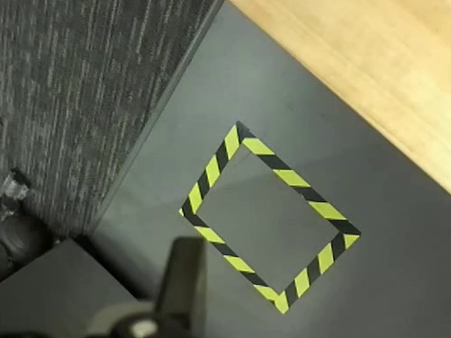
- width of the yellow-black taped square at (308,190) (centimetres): 50.8
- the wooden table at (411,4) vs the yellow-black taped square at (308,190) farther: yellow-black taped square
